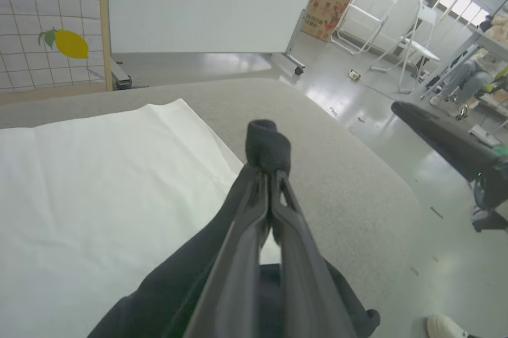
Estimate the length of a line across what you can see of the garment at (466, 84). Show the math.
Real size ≈ 33.2 cm
Endpoints: (455, 69), (474, 94)
Size in pixels = √((474 − 455)² + (94 − 69)²) = 31 px
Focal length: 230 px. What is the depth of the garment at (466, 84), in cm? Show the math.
Distance from the camera = focal length × real size ÷ size in pixels = 230 × 33.2 ÷ 31 = 246.3 cm
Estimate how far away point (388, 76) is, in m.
2.456
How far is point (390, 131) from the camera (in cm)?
149.6
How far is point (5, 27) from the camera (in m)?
0.505
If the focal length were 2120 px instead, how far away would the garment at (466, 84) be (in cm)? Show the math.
Distance from the camera = focal length × real size ÷ size in pixels = 2120 × 33.2 ÷ 31 = 2270.5 cm
